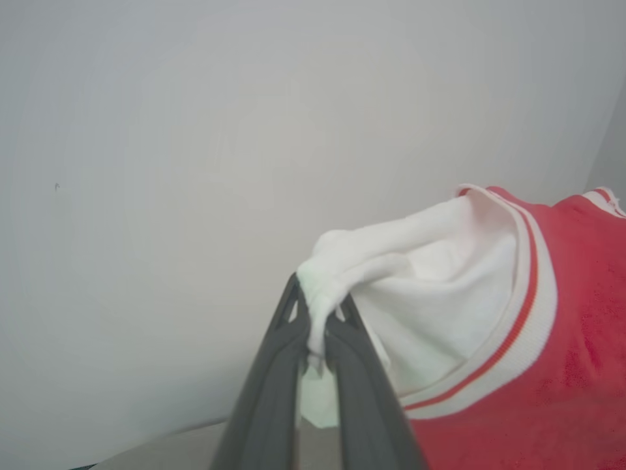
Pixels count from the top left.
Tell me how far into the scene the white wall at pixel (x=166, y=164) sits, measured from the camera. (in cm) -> It's roughly 36.5 centimetres from the lens.
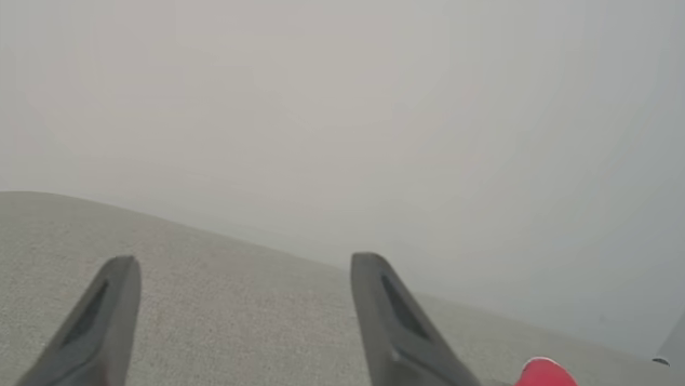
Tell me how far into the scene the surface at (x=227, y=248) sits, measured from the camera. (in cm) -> It's roughly 49.7 centimetres from the lens.
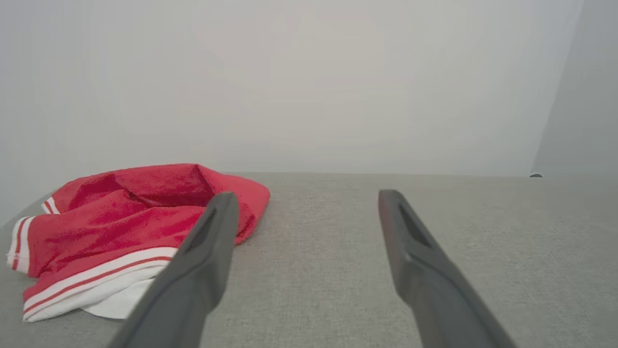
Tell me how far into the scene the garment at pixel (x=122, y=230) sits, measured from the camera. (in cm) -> It's roughly 33.1 centimetres from the lens.
